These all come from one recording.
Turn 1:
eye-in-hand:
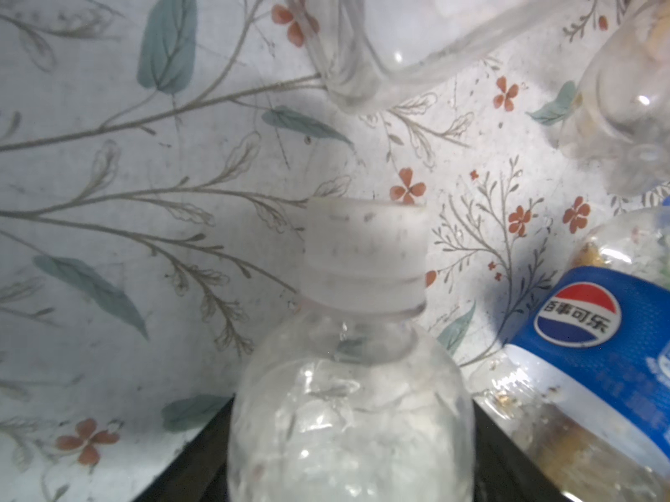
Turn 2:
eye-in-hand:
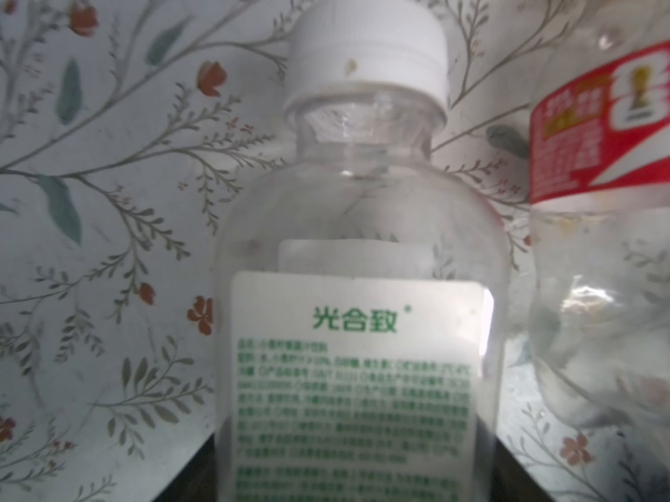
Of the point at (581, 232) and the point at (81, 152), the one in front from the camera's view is the point at (581, 232).
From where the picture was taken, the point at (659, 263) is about 4.3 inches away.
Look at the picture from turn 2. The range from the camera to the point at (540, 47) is 4.5 inches.
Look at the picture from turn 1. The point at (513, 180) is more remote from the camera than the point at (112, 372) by 1.0 inches.
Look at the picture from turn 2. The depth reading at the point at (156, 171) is 5.6 inches.
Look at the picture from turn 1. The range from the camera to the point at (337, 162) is 3.9 inches.
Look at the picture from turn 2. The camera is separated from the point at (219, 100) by 5.4 inches.
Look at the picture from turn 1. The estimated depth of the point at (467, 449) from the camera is 2.9 inches.
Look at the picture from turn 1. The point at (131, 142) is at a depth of 3.3 inches.
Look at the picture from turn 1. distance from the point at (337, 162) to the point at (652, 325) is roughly 4.5 inches
